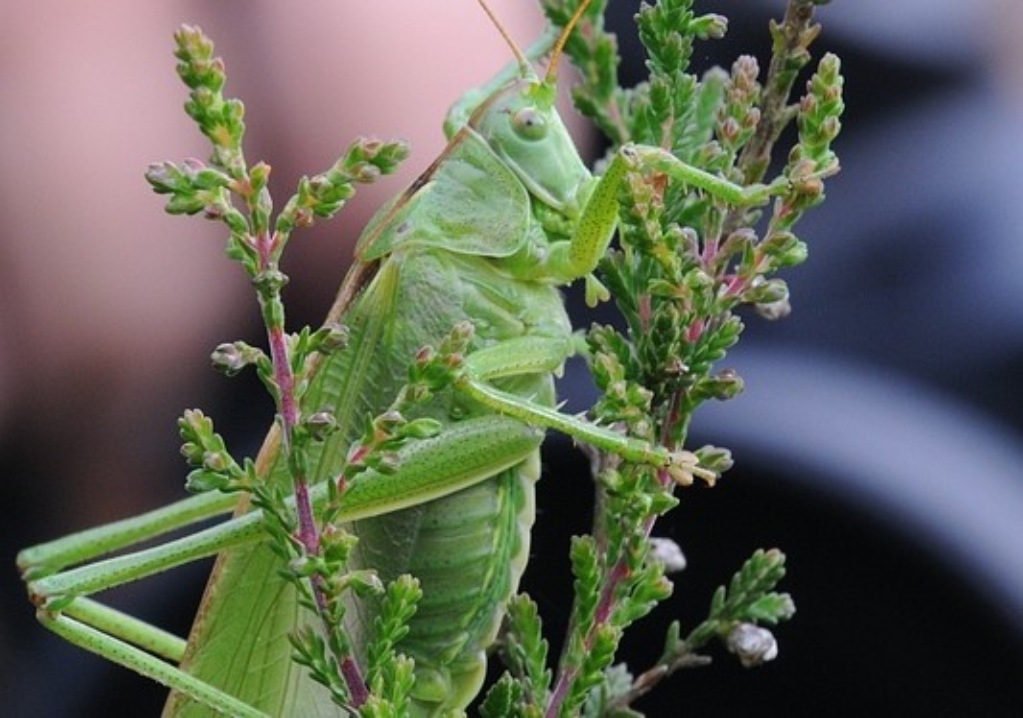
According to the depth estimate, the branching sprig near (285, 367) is 10 cm from the camera.
